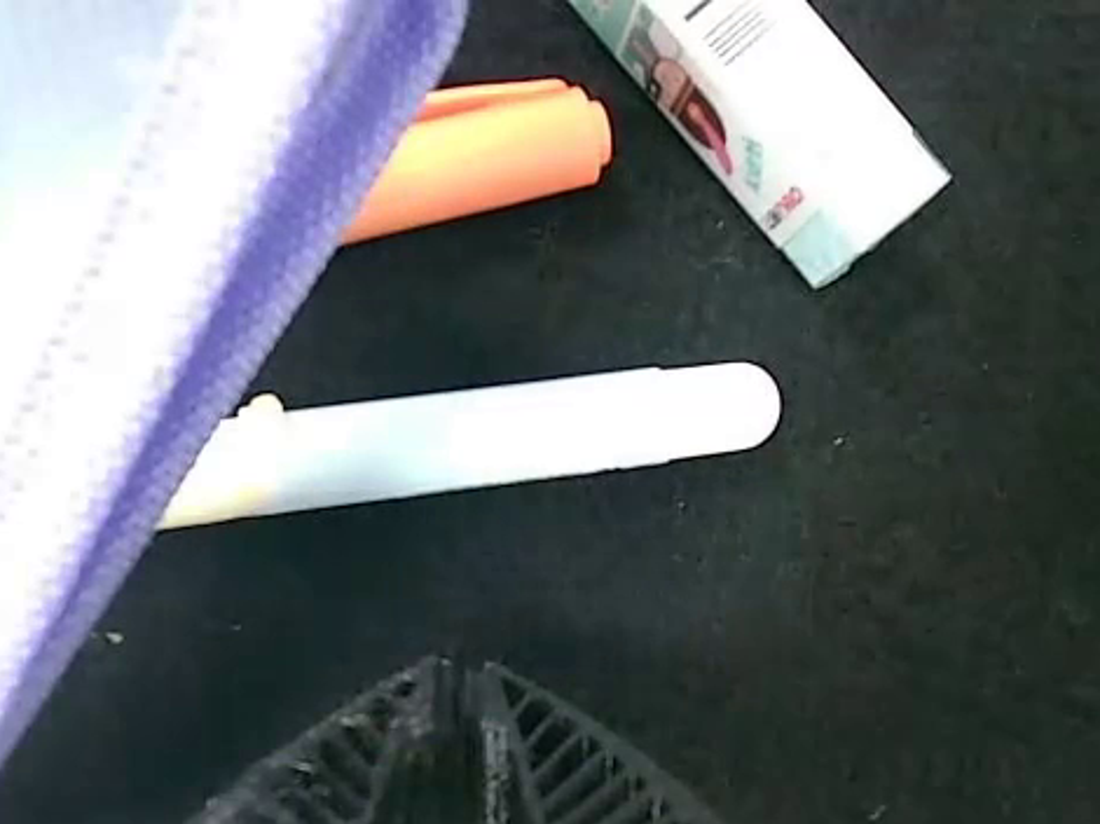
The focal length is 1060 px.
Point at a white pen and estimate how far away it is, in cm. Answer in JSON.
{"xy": [495, 441], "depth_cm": 14.1}
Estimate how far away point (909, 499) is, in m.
0.160
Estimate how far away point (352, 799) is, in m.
0.110
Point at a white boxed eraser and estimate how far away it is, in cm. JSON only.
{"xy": [764, 106], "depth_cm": 14.3}
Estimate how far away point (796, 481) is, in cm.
15.8
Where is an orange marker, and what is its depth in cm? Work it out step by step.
Position in the image: (466, 165)
Endpoints: (453, 88), (482, 211)
Size in pixels = sqrt((482 - 453)**2 + (211 - 88)**2) = 126 px
Actual size ~ 1.6 cm
Distance from the camera = focal length * actual size / size in pixels = 1060 * 1.6 / 126 = 13.5 cm
